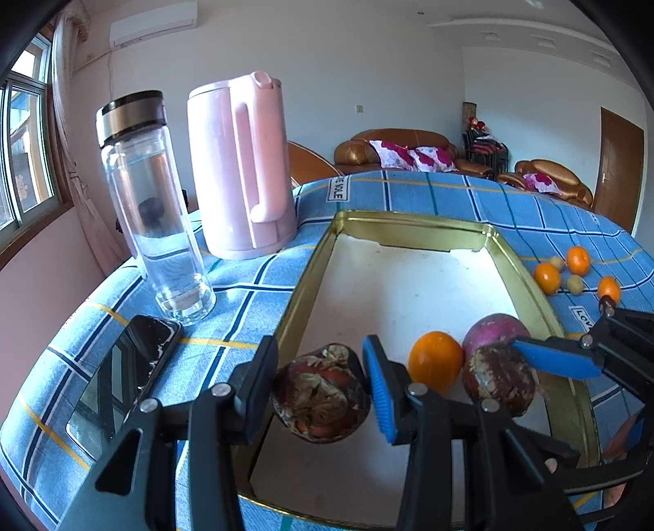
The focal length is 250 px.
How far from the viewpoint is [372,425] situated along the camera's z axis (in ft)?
0.422

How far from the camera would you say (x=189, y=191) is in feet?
6.480

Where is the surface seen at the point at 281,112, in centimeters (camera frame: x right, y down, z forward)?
(-3.6, -15.4, 19.1)

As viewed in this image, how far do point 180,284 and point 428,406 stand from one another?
0.711ft

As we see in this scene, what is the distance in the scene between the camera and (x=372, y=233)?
296mm

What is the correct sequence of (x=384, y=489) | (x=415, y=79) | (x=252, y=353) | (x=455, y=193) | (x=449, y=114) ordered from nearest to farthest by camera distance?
(x=384, y=489) < (x=252, y=353) < (x=455, y=193) < (x=415, y=79) < (x=449, y=114)

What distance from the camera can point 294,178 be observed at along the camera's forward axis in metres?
1.111

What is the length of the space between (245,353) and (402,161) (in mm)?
2460

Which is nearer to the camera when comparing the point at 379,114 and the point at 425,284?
the point at 425,284

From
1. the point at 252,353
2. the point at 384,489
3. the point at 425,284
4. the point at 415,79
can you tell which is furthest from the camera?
the point at 415,79

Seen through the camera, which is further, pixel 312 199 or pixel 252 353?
pixel 312 199

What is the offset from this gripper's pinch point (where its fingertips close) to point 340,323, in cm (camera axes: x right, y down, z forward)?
(1.7, 0.1, 7.1)

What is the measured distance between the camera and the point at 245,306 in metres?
0.234

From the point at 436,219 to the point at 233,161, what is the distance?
0.242 m

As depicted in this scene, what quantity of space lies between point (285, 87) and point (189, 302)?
8.330 ft

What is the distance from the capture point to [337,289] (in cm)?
23.6

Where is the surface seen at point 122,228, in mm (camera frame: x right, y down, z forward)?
(-168, -43, 161)

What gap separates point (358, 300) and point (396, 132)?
3.022 meters

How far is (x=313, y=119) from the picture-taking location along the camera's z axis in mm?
2211

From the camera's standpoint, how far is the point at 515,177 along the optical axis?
2.365m

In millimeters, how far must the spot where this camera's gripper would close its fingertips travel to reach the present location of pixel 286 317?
33

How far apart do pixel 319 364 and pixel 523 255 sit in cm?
35.7

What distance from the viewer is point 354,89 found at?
221.3cm

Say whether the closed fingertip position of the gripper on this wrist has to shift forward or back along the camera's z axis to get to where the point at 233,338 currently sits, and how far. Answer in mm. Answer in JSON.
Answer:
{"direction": "forward", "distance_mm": 71}

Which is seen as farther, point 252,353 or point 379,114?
point 379,114

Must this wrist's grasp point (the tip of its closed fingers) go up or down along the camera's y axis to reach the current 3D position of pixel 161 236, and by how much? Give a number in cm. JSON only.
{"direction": "up", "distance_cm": 7.0}

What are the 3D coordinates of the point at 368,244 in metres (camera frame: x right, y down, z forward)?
(0.060, -0.042, 0.299)
